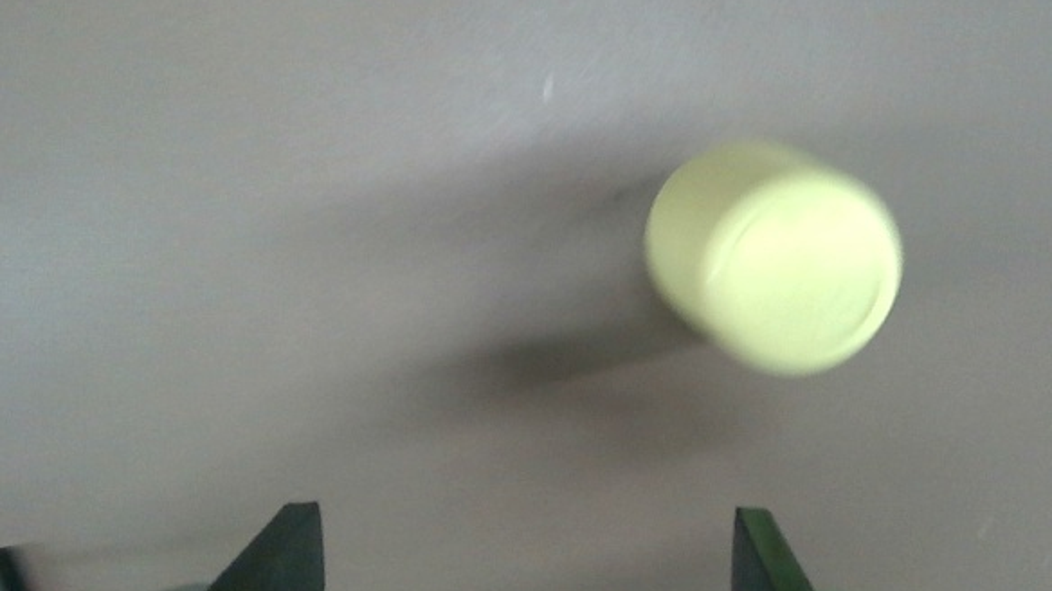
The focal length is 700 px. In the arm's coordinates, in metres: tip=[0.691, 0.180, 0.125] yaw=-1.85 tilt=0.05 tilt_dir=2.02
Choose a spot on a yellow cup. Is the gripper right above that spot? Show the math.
Yellow cup: pixel (770, 249)
Spot straight below the gripper: (562, 369)
Offset right in the picture ≈ 0.063 m
Offset up in the picture ≈ 0.060 m
Picture right, in the arm's axes = (cos(yaw), sin(yaw)) = (cos(-1.85), sin(-1.85)) = (-0.276, -0.961)
Picture up, in the arm's axes = (-sin(yaw), cos(yaw)) = (0.961, -0.276)
Move = offset right × picture right + offset up × picture up = 0.063 × (-0.276, -0.961) + 0.060 × (0.961, -0.276) = (0.040, -0.077) m
Goal = tip + move = (0.691, 0.180) + (0.040, -0.077) = (0.731, 0.103) m
Distance to move = √(0.040² + (-0.077)²) = 0.087 m
Lined up (within 0.02 m)? 0.087 ≥ 0.02, so no
